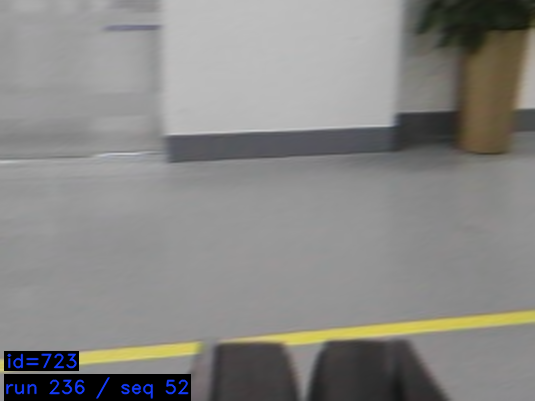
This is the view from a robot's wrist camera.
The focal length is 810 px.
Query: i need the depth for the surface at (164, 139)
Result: 3.24 m
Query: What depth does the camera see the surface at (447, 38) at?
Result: 3.17 m
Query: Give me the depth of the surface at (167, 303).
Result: 2.08 m
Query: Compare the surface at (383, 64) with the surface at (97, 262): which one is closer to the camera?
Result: the surface at (97, 262)
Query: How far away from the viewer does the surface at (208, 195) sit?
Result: 2.81 m
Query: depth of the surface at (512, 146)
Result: 3.33 m
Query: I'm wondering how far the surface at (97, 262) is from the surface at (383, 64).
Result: 1.52 m
